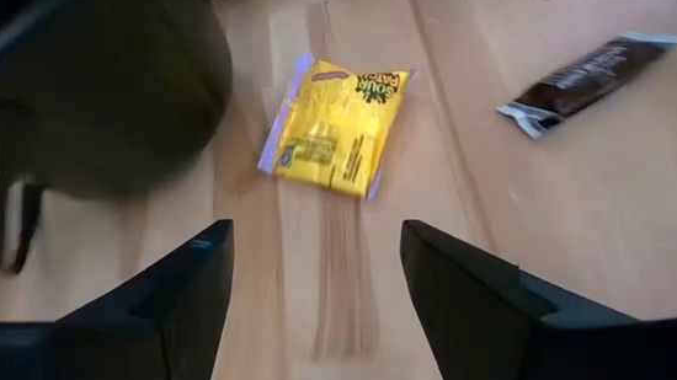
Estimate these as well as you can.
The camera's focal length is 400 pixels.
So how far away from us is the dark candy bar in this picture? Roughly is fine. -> ~19cm
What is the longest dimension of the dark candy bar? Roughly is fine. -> ~8cm
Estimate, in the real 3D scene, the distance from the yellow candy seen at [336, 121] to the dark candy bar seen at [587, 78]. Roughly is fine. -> ~12cm
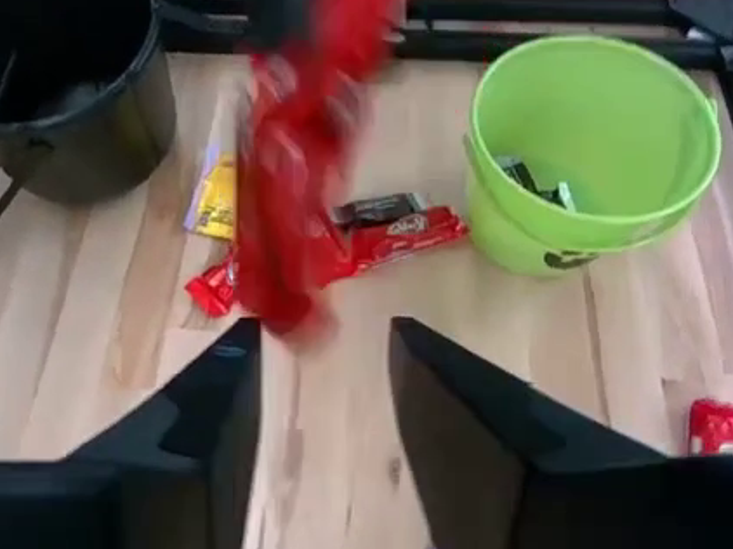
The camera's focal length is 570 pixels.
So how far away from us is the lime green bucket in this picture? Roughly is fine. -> ~43cm
